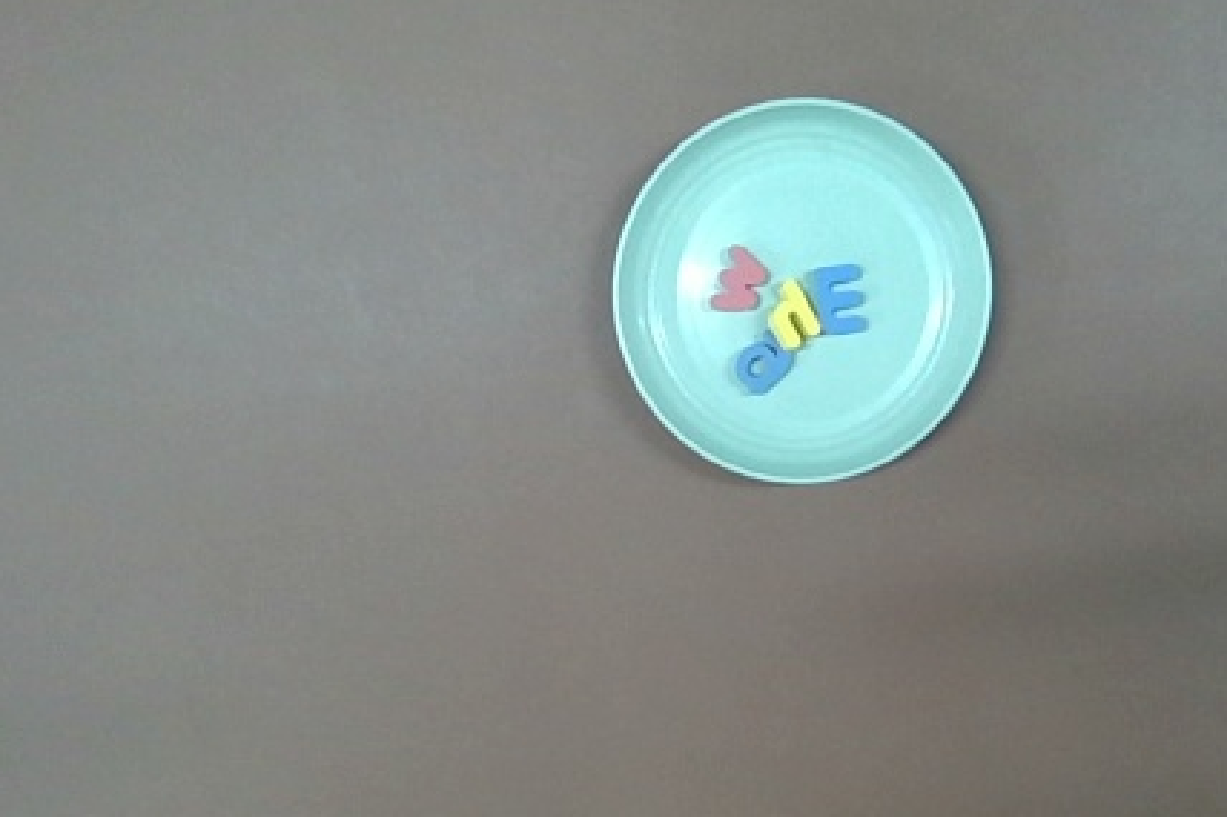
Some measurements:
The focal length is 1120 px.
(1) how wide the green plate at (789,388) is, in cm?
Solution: 20 cm
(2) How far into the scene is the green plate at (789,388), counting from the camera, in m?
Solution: 0.61 m
